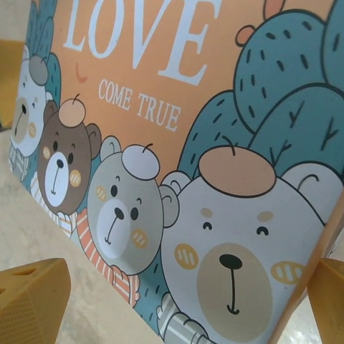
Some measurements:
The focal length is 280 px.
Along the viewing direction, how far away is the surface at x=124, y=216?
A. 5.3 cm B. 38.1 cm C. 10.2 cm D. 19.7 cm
C
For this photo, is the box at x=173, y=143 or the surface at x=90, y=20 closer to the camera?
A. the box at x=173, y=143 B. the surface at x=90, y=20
A
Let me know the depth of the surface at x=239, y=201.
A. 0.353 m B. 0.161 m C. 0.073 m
C
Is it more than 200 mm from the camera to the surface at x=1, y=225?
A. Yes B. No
A
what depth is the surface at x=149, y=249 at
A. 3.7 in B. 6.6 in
A
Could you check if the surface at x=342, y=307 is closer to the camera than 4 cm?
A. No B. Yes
A
